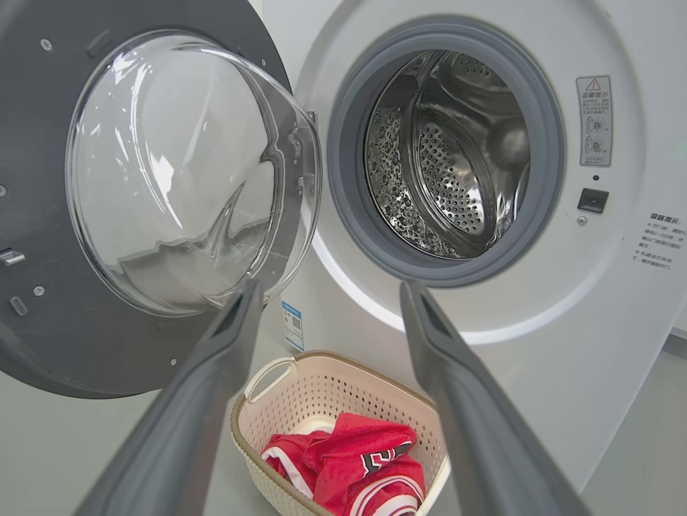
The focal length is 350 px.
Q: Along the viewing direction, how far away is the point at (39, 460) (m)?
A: 0.527
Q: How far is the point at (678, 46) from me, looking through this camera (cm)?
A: 27.3
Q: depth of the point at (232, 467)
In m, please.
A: 0.548
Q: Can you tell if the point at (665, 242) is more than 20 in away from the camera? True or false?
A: false
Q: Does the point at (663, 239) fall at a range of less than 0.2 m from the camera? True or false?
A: false
